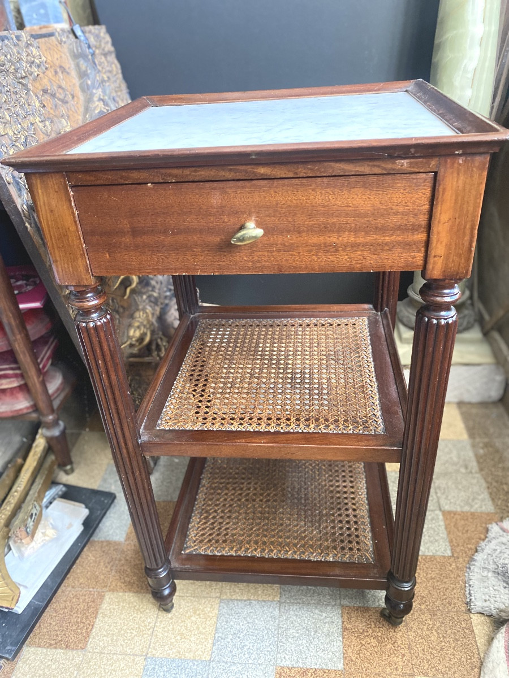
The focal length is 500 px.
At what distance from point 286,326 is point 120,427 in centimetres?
41

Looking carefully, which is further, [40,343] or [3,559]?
[40,343]

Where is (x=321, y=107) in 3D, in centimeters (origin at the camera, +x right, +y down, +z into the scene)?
(10, -34, 73)

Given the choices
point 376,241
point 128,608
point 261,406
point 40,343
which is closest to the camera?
point 376,241

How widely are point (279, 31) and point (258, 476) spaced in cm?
95

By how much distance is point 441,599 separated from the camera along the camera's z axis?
3.07 feet

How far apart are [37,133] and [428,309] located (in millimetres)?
738

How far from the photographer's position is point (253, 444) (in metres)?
0.73

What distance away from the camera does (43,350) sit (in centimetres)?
112

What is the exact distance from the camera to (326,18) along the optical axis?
103 centimetres

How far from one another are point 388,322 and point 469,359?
1.54ft

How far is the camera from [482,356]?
1319mm

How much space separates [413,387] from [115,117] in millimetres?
591

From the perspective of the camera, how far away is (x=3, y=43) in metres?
0.82

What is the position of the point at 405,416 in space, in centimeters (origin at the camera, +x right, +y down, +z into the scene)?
(21, 11, 69)

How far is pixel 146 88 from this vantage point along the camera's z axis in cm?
115

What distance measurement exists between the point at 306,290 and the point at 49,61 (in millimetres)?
694

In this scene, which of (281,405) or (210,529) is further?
(210,529)

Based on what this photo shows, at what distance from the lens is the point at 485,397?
1367 mm

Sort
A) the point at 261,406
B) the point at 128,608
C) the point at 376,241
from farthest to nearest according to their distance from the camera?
the point at 128,608 > the point at 261,406 > the point at 376,241

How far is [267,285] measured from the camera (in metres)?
1.19

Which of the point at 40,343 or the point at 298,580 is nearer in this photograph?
the point at 298,580

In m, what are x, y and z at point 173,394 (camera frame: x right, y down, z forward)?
(-0.14, 0.10, 0.85)
